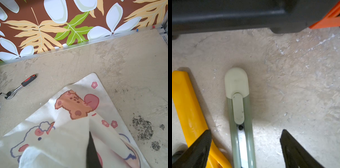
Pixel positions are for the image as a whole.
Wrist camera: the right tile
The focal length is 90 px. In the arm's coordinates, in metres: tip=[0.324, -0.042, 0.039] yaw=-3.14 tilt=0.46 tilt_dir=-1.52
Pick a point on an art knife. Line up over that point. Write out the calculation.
Art knife: at (238, 104)
Where the gripper would land: (247, 128)
Error right in the picture ~ -0.009 m
Error up in the picture ~ 0.027 m
Picture right, in the arm's axes = (cos(yaw), sin(yaw)) = (cos(-3.14), sin(-3.14)) = (-1.000, -0.002)
Picture up, in the arm's axes = (-sin(yaw), cos(yaw)) = (0.002, -1.000)
Move = error right * picture right + error up * picture up = -0.009 * (-1.000, -0.002) + 0.027 * (0.002, -1.000) = (0.009, -0.027) m
Target = tip + move = (0.324, -0.042) + (0.009, -0.027) = (0.333, -0.069) m
Length of the move = sqrt(0.009**2 + (-0.027)**2) = 0.028 m
Lined up before the move (within 0.02 m)? 0.028 >= 0.02, so no
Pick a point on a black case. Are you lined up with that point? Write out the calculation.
Black case: at (215, 17)
Where the gripper would land: (247, 128)
Error right in the picture ~ -0.022 m
Error up in the picture ~ 0.095 m
Picture right, in the arm's axes = (cos(yaw), sin(yaw)) = (cos(-3.14), sin(-3.14)) = (-1.000, -0.002)
Picture up, in the arm's axes = (-sin(yaw), cos(yaw)) = (0.002, -1.000)
Move = error right * picture right + error up * picture up = -0.022 * (-1.000, -0.002) + 0.095 * (0.002, -1.000) = (0.022, -0.095) m
Target = tip + move = (0.324, -0.042) + (0.022, -0.095) = (0.346, -0.137) m
Length of the move = sqrt(0.022**2 + (-0.095)**2) = 0.098 m
Lined up (within 0.02 m)? 0.098 >= 0.02, so no
